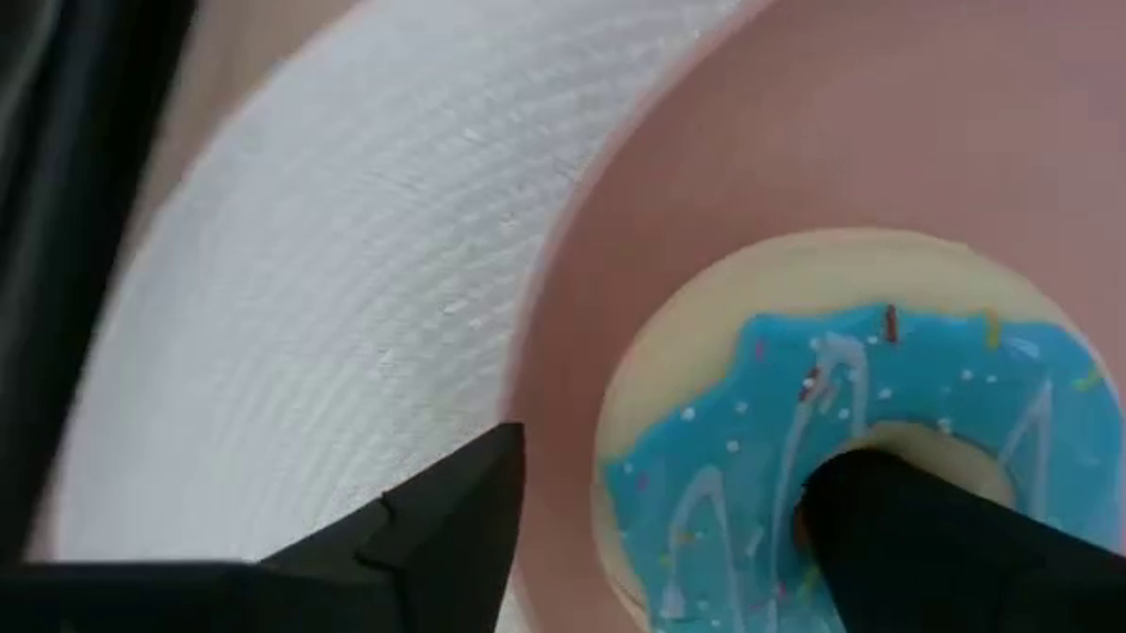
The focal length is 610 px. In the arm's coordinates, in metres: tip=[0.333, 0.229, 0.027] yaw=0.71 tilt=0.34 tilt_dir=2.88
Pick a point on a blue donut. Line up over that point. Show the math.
Blue donut: at (756, 431)
Going straight down, the gripper lands at: (665, 454)
Gap right in the picture ~ 0.015 m
Gap up in the picture ~ 0.008 m
Picture right, in the arm's axes = (cos(yaw), sin(yaw)) = (cos(0.71), sin(0.71)) = (0.758, 0.652)
Picture up, in the arm's axes = (-sin(yaw), cos(yaw)) = (-0.652, 0.758)
Move = gap right * picture right + gap up * picture up = 0.015 * (0.758, 0.652) + 0.008 * (-0.652, 0.758) = (0.006, 0.016) m
New position = tip + move = (0.333, 0.229) + (0.006, 0.016) = (0.339, 0.245) m
Length of the move = sqrt(0.006**2 + 0.016**2) = 0.017 m
Lined up already (within 0.02 m)? 0.017 < 0.02, so yes
